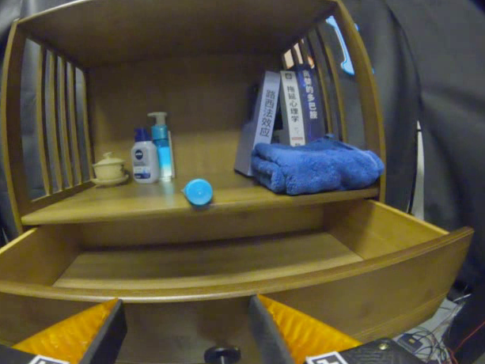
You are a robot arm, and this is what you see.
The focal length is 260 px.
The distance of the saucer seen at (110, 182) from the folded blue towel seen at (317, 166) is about 43.0 cm.
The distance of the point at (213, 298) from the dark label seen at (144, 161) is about 45.3 cm.
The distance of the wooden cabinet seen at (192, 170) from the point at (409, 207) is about 97.8 cm.
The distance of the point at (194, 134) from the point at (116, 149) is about 20.7 cm.
